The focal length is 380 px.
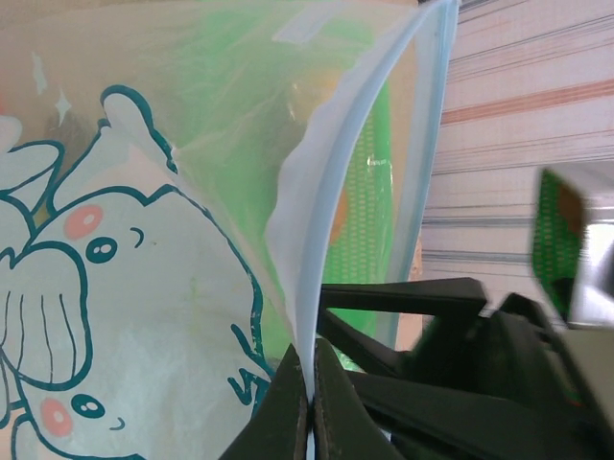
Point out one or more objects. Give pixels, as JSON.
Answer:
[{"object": "pale blue zipper", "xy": [318, 240]}]

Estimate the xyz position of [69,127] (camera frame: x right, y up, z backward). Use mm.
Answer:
(-130, 55, -205)

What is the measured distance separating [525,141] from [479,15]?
27.7 cm

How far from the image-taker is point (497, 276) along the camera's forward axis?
0.746m

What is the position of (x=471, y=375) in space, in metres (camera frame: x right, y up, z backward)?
(0.069, -0.061, -0.152)

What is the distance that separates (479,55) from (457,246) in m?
0.396

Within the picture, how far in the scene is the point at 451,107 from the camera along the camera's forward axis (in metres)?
0.794

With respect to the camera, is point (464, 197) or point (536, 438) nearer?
point (536, 438)

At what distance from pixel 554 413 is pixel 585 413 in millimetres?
11

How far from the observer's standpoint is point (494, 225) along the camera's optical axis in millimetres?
747

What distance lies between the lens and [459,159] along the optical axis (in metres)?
0.787

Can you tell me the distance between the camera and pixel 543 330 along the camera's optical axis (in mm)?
143

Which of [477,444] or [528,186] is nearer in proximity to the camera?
[477,444]

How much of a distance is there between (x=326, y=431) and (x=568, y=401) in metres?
0.095

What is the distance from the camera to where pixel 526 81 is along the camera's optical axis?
0.702m

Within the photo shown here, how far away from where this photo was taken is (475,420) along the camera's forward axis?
102mm

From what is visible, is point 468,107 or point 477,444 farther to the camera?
point 468,107

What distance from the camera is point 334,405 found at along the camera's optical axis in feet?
0.210
